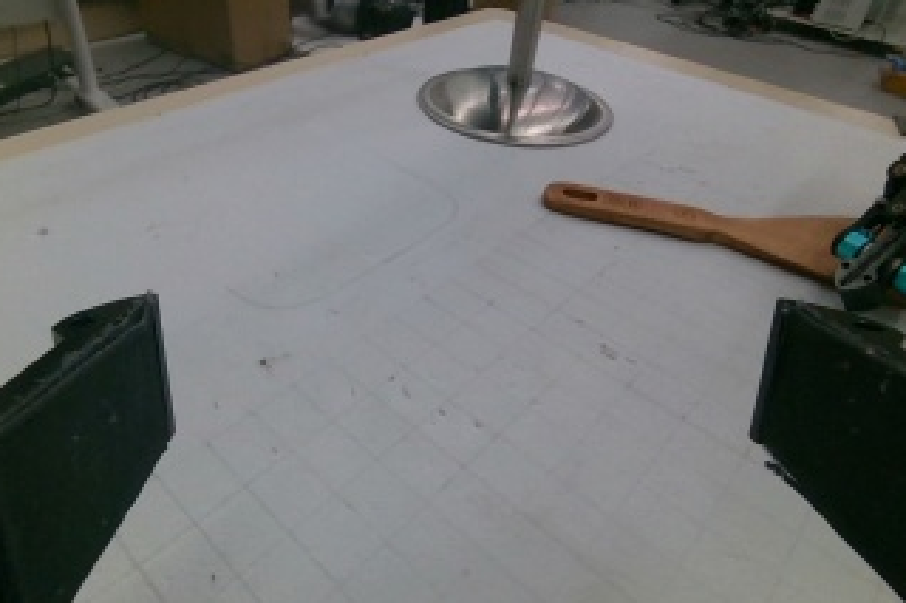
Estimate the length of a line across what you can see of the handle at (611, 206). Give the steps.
Real span ≈ 9.7 cm
Opposite edges: (544, 192), (719, 229)
Span in the image = √((719 − 544)² + (229 − 192)²) = 179 px
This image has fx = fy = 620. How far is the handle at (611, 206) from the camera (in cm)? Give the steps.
Depth = focal length × real span / span in the image = 620 × 9.7 / 179 = 33.6 cm
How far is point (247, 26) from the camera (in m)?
2.200
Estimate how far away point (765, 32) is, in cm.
300.8
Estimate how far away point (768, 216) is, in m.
0.370
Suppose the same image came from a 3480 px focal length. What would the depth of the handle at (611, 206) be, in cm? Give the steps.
Depth = focal length × real span / span in the image = 3480 × 9.7 / 179 = 188.6 cm
